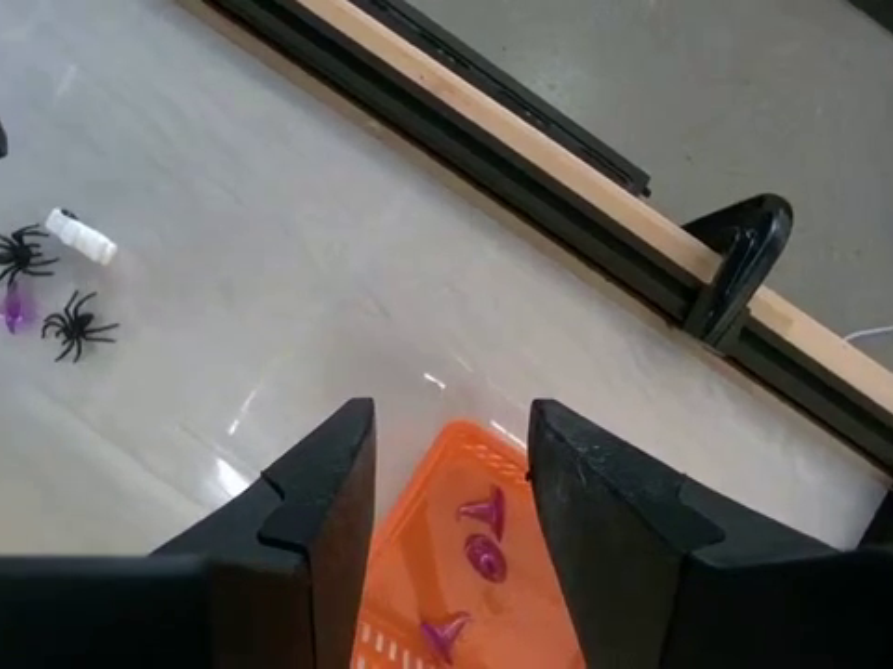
If the robot kept only the right half of the image, would the small black plastic spider at <71, 322> still be visible? Answer: no
Seen from the wrist camera, if a straight sideways move brings the gripper against the small black plastic spider at <71, 322>, which side of the small black plastic spider at <71, 322>, right or left, stays untouched? Answer: left
